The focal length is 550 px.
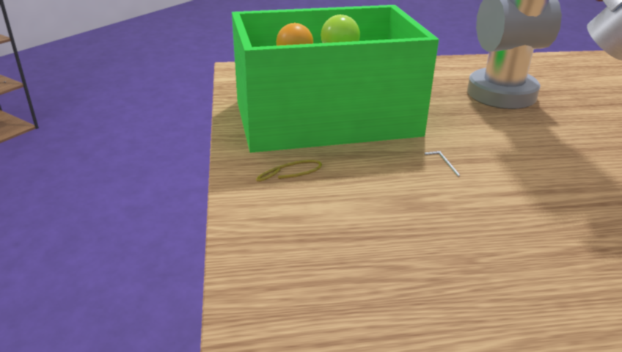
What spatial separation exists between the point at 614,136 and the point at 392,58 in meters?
0.43

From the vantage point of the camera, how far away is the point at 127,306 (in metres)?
1.51

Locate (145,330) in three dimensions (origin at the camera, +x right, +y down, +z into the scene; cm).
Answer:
(-43.5, 40.6, 143.5)

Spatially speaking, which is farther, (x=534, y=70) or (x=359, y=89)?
(x=534, y=70)

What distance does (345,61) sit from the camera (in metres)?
0.83

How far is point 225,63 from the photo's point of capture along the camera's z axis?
121.2 cm

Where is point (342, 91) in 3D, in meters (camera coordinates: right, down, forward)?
(0.049, -0.133, 0.854)

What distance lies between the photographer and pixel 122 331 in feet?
4.69

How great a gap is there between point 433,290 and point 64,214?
158.0 centimetres

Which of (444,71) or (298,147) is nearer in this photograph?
(298,147)

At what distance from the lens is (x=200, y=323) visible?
4.789 ft

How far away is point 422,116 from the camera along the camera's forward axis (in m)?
0.91

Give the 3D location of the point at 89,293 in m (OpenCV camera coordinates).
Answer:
(-0.626, 0.333, 1.545)

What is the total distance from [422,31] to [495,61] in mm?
226

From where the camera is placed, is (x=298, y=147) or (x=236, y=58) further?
(x=236, y=58)

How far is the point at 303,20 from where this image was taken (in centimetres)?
97.5

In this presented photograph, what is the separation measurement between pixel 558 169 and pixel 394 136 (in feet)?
0.85

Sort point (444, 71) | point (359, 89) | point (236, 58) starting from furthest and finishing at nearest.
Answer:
point (444, 71), point (236, 58), point (359, 89)

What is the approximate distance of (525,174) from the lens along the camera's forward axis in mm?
835

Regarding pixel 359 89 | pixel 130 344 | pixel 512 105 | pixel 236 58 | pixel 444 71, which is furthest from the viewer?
pixel 130 344

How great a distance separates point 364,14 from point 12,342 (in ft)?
3.91

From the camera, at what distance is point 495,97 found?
102.5 cm

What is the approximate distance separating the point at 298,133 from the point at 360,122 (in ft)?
0.34
